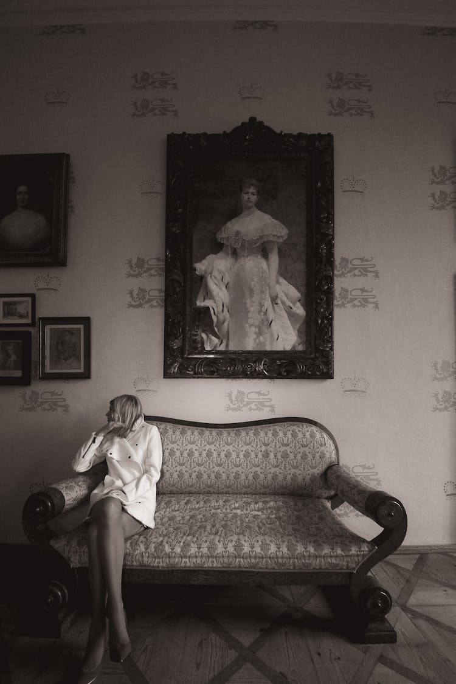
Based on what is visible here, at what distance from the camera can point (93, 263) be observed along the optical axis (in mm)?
2945

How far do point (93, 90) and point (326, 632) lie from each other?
3691mm

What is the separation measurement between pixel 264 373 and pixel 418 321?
3.79ft

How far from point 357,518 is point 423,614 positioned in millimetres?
796

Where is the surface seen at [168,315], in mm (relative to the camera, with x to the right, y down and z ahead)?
(-418, -182, 2848)

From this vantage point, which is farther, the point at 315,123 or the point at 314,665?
the point at 315,123

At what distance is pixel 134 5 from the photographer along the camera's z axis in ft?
9.69

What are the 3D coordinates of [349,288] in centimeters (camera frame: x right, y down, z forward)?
(87, -38, 290)

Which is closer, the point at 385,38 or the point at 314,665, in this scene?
the point at 314,665

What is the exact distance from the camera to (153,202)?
9.66 feet

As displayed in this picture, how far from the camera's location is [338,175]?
294cm

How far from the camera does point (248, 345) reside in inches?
111

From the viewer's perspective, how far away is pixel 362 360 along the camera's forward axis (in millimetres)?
2875

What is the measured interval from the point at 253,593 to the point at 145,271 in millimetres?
2139

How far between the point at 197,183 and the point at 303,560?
2.44 metres

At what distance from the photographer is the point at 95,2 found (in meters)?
2.95

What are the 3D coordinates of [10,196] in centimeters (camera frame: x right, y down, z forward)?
(-159, -107, 299)

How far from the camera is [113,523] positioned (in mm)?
1797

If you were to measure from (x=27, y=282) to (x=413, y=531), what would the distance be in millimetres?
3250

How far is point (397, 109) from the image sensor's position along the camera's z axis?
2965 millimetres

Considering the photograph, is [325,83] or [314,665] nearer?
[314,665]
